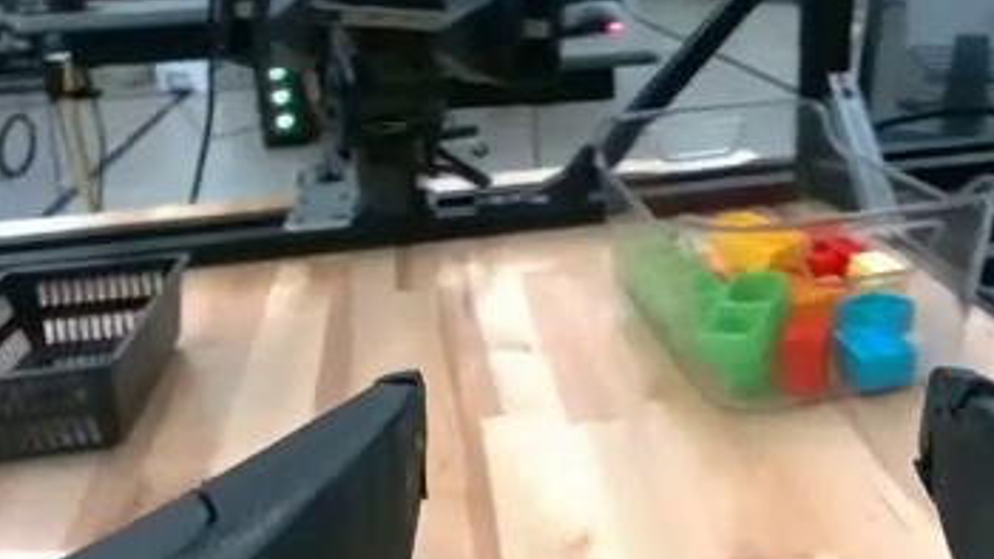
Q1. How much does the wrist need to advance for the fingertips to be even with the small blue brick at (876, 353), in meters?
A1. approx. 0.336 meters

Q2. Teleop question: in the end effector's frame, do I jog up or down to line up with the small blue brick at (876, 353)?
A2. down

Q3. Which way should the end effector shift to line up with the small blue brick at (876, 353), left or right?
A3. right

